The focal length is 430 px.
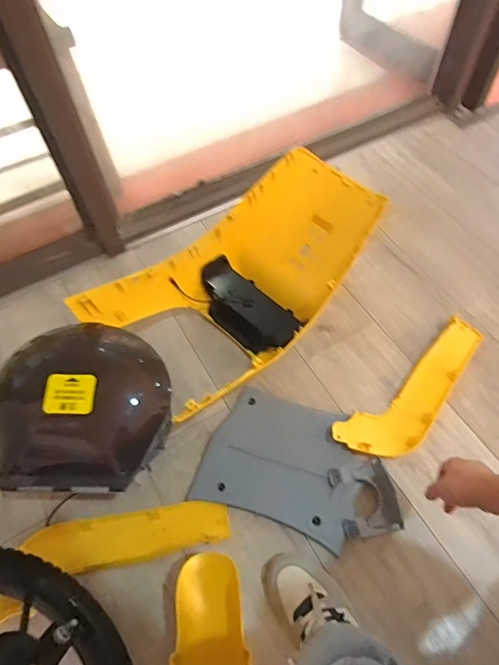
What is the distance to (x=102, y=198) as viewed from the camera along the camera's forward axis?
100.7cm

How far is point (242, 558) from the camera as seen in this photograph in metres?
0.761

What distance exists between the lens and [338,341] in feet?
3.244

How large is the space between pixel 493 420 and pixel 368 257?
480mm

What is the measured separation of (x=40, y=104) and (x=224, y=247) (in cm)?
45.3

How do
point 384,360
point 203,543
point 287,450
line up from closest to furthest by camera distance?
point 203,543 → point 287,450 → point 384,360

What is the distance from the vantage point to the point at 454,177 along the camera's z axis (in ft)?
4.332

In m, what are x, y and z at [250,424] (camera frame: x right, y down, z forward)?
(0.003, 0.184, 0.871)

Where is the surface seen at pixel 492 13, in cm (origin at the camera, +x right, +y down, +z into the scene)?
(65.6, -86.0, 117.4)

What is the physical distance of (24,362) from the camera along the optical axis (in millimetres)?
856

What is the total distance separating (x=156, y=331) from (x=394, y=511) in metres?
0.618

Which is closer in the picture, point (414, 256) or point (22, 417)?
point (22, 417)

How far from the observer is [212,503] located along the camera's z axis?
0.799 metres

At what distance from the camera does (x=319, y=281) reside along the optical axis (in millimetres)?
1005

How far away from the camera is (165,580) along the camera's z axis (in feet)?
2.461

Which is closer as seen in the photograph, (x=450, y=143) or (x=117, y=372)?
(x=117, y=372)

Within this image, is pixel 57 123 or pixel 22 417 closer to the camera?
pixel 22 417

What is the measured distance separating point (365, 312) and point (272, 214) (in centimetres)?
31.8

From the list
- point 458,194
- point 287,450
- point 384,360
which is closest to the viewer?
point 287,450

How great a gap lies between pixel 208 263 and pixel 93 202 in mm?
305

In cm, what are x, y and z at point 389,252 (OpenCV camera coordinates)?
(36.6, -21.0, 113.5)

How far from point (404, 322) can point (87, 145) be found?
0.809 metres

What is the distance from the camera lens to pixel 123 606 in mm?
731
